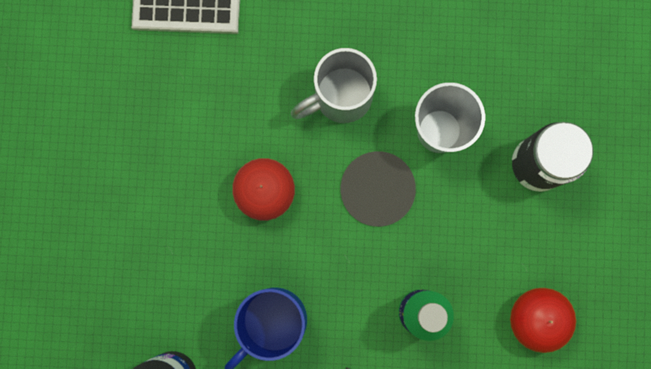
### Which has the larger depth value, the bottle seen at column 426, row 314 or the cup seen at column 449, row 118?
the cup

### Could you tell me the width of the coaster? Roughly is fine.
roughly 9 cm

